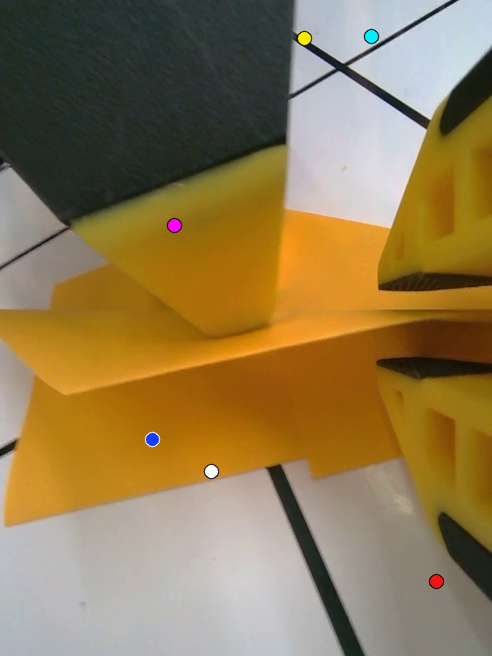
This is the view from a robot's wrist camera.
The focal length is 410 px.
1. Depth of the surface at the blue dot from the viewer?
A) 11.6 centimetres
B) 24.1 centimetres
A)
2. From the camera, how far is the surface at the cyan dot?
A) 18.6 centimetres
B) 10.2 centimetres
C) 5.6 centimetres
A)
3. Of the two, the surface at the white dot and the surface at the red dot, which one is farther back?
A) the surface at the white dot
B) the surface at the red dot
A)
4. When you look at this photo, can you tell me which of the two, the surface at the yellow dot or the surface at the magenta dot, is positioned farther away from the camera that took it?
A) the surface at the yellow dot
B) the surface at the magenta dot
A)
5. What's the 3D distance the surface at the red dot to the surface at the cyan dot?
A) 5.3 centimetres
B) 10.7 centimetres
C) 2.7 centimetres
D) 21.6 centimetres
D)
